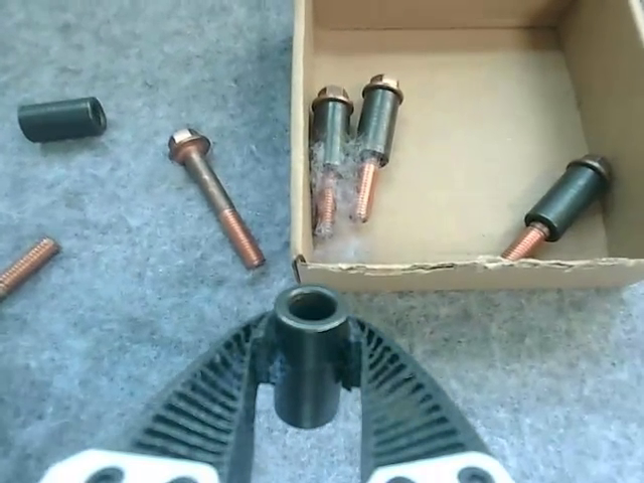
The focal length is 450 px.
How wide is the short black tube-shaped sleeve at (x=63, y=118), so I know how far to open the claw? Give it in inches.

My estimate is 0.7 in.

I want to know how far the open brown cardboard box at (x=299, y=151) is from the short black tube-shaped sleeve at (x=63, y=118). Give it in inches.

Around 5.0 in.

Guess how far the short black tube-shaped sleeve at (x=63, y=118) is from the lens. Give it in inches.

The camera is 8.6 in from the short black tube-shaped sleeve at (x=63, y=118).

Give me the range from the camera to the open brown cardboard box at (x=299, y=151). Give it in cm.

The camera is 17.1 cm from the open brown cardboard box at (x=299, y=151).

